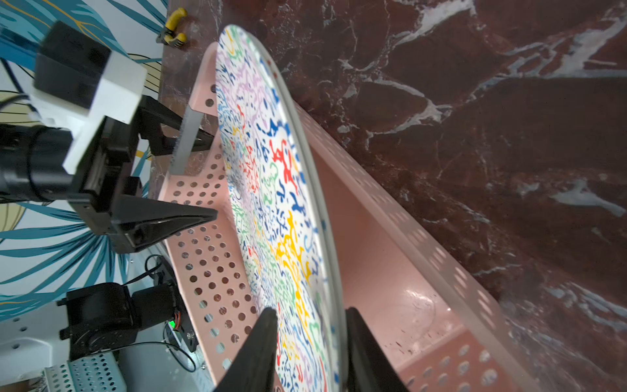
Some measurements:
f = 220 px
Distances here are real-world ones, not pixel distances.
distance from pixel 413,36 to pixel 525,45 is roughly 7 cm
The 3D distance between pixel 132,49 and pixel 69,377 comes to 75 cm.
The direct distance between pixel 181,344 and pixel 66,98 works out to 44 cm.
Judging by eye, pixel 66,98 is 13 cm from the camera.
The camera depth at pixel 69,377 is 54 cm.
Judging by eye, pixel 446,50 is 16 cm from the camera.
